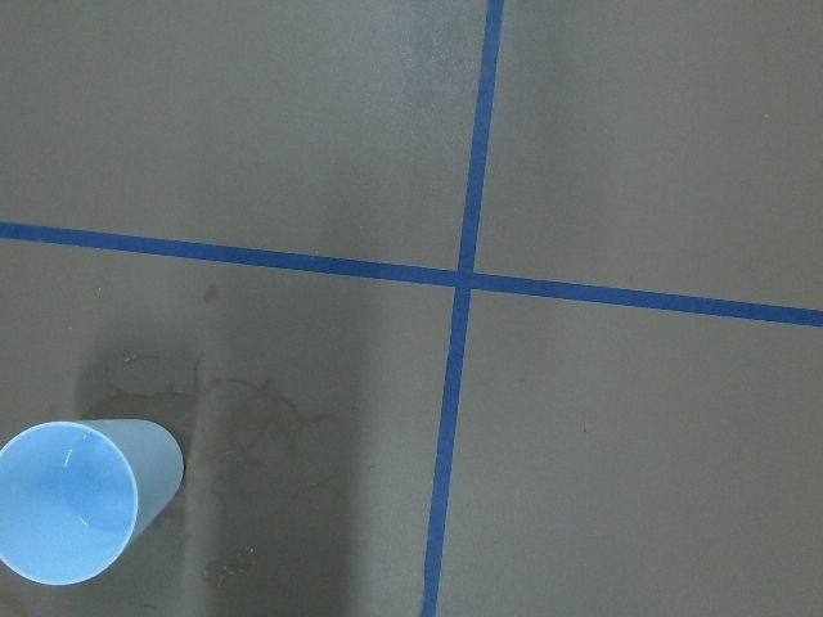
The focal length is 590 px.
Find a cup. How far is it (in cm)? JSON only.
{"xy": [84, 482], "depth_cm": 35.0}
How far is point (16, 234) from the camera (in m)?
0.370
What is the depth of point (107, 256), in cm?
36.9
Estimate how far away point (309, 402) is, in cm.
36.4
